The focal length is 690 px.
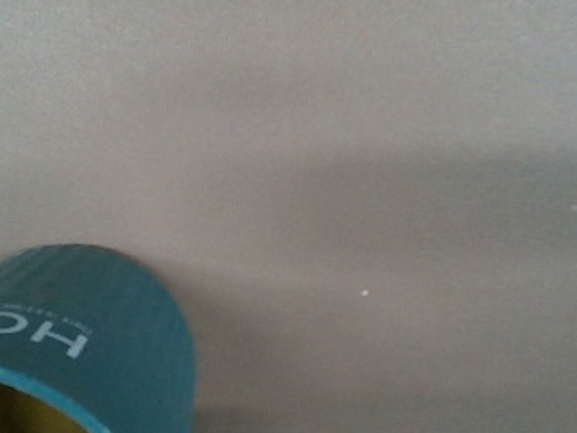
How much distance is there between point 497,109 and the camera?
19.9 cm

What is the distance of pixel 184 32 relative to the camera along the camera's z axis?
0.19 m

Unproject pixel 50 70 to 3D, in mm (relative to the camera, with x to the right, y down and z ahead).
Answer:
(-66, -41, 190)

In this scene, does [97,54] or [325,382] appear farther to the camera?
[325,382]

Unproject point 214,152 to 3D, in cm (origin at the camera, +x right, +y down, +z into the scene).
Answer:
(-2.1, -1.8, 19.7)

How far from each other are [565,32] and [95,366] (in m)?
0.15

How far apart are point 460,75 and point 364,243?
0.175 feet

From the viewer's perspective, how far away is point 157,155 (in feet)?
0.64

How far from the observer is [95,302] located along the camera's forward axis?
159 millimetres

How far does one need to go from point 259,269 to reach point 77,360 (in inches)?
3.27

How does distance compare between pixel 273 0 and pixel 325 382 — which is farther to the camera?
pixel 325 382

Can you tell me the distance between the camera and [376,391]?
0.701 ft

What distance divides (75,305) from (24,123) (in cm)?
6.7

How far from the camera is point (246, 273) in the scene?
8.04 inches

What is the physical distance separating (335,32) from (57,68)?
7.7 centimetres

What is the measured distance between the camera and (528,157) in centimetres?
20.2

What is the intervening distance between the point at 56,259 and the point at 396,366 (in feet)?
0.35

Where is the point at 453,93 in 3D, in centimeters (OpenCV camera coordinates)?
(4.5, -3.4, 19.7)

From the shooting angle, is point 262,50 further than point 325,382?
No

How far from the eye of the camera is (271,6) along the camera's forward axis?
0.19 meters

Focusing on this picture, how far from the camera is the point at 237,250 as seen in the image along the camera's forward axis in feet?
0.67
